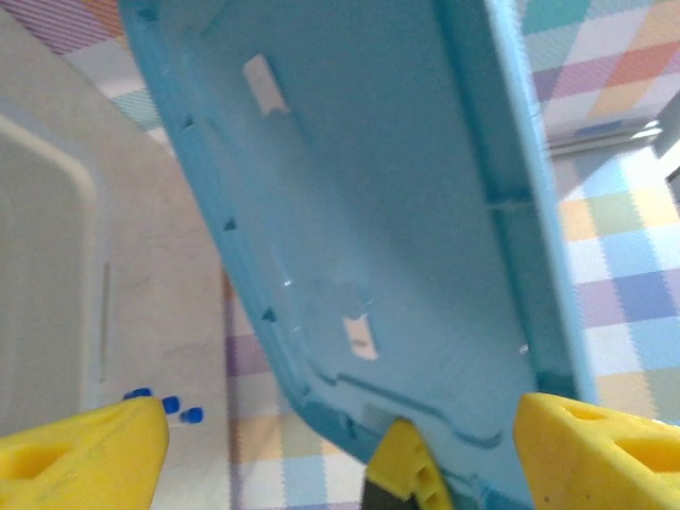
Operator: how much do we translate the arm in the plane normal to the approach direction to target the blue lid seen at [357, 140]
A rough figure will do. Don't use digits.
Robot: Right one centimetre / up four centimetres
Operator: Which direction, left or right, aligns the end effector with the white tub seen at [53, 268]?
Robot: Left
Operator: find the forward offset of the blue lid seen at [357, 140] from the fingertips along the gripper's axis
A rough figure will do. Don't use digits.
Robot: Ten centimetres
